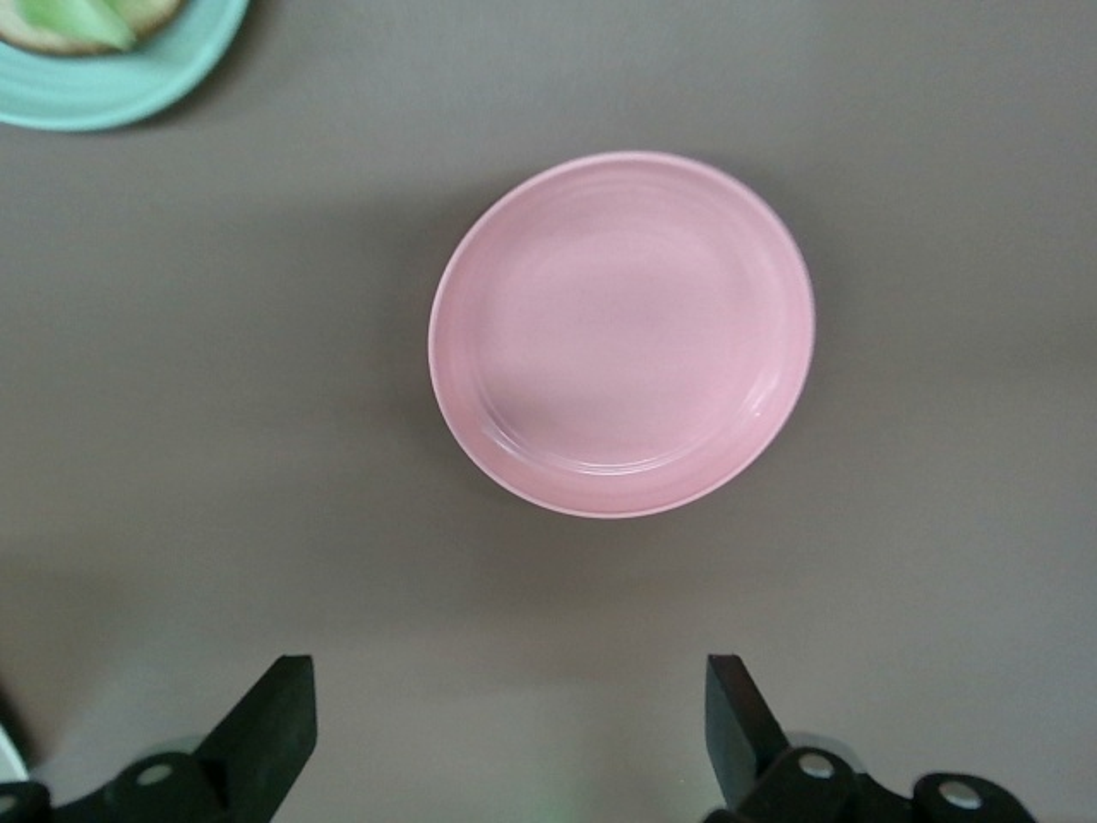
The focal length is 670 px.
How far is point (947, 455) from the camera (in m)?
0.41
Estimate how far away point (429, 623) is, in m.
0.45
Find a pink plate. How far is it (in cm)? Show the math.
Pixel: (623, 321)
Opposite edges: (431, 335), (813, 335)
Size in the image = 813 − 431 = 382 px
Real size ≈ 19.7 cm
Distance = focal length × real size / size in the image = 670 × 19.7 / 382 = 34.6 cm
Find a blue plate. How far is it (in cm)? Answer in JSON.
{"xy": [112, 90], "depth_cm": 28.8}
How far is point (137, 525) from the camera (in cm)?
39.8
